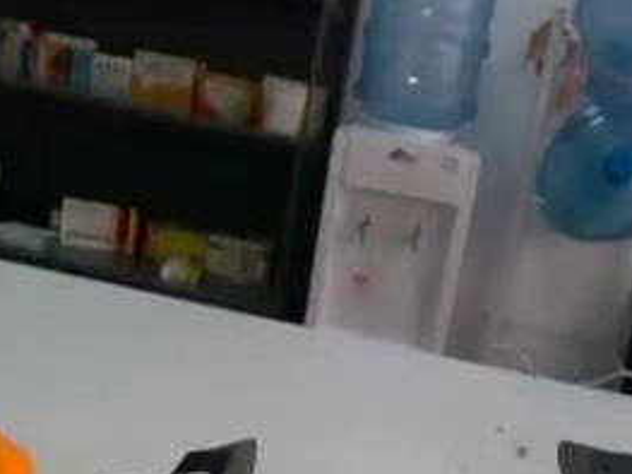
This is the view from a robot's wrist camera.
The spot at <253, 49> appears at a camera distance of 6.4 ft.
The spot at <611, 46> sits 4.7 ft from the camera.
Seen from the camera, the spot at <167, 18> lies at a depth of 6.5 ft.
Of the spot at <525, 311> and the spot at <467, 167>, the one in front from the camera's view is the spot at <467, 167>.
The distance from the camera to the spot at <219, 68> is 6.5 ft.
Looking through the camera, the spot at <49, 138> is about 6.8 ft away.
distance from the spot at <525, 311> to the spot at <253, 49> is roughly 3.1 ft
